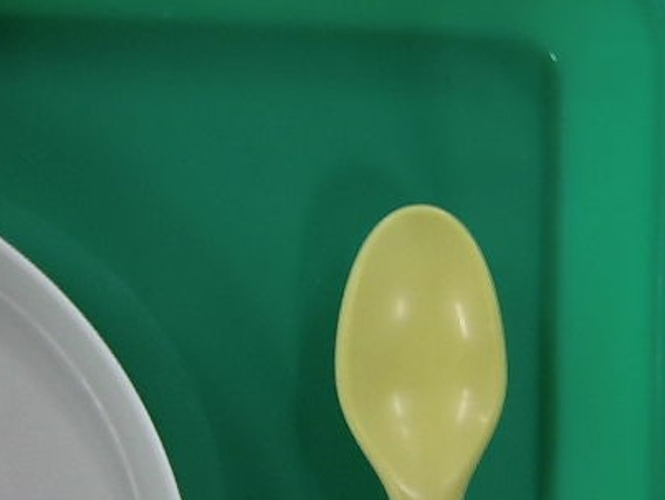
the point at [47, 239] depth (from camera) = 171 millimetres
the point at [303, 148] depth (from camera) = 171 millimetres
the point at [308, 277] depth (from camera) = 171 millimetres
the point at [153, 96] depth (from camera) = 171 millimetres
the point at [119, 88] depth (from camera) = 171 millimetres
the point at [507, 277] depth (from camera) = 171 millimetres
